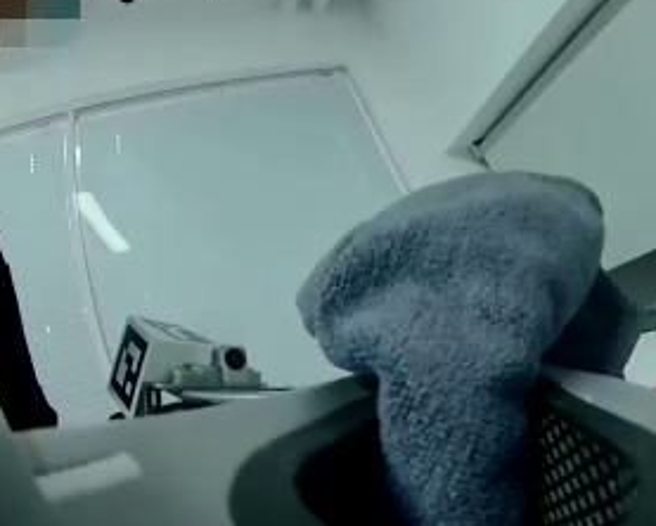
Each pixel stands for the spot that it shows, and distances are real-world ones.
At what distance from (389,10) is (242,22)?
0.686 metres

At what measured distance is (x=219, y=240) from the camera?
1233mm

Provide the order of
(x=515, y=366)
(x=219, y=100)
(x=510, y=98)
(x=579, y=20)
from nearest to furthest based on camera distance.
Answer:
(x=515, y=366) < (x=579, y=20) < (x=510, y=98) < (x=219, y=100)

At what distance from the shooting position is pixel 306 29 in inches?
60.52

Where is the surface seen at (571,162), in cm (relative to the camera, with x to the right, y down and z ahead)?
(81.4, -33.2, 99.3)

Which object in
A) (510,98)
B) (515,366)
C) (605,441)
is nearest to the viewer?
(605,441)

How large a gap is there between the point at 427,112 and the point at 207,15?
1101mm

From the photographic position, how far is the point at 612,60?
709 millimetres

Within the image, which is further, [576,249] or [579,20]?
[579,20]

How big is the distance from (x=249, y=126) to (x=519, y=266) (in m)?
1.418

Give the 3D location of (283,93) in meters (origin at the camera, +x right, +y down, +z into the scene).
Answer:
(-0.217, -0.667, 1.428)

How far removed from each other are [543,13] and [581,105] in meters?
0.337

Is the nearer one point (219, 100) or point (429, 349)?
point (429, 349)

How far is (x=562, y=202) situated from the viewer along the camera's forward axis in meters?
0.087

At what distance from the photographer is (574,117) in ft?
3.003

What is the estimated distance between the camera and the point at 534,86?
102.4 centimetres

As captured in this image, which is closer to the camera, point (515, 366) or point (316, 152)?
point (515, 366)

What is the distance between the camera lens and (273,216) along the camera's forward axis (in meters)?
1.283

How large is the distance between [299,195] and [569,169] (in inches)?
38.39

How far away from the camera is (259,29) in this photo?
149.2 cm

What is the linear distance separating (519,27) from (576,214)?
1.153 meters

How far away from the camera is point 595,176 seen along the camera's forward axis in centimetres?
92.5

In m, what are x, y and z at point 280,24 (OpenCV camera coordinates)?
(-0.296, -1.061, 1.521)
